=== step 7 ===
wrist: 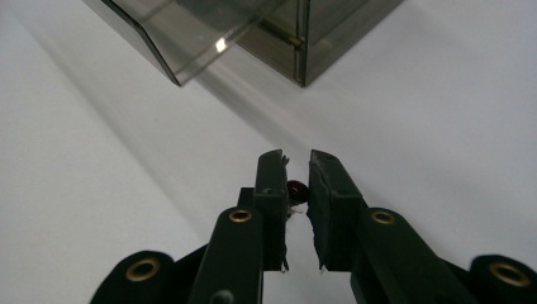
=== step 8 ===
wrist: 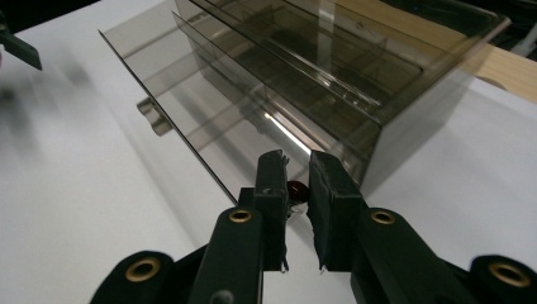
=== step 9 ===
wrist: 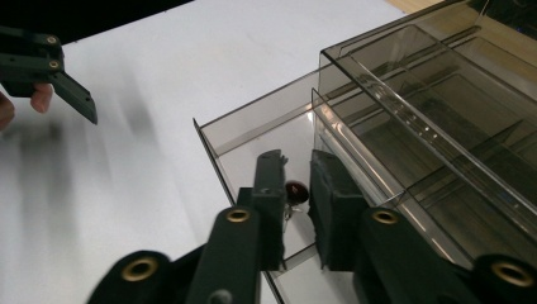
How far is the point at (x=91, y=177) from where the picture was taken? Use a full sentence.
In camera coordinates, the point at (x=91, y=177) has a depth of 10 inches.
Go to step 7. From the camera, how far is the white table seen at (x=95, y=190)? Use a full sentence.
Relative to the camera, the white table seen at (x=95, y=190) sits at a depth of 7 inches.
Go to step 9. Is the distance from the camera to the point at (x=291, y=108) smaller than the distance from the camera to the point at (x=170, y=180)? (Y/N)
Y
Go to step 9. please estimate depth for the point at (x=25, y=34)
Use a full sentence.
The estimated depth of the point at (x=25, y=34) from the camera is 8 inches.
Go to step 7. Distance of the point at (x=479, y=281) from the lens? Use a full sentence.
Seen from the camera, the point at (x=479, y=281) lies at a depth of 2 inches.
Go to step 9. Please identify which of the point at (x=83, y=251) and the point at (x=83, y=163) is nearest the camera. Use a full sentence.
Of the point at (x=83, y=251) and the point at (x=83, y=163), the shallower in depth is the point at (x=83, y=251).
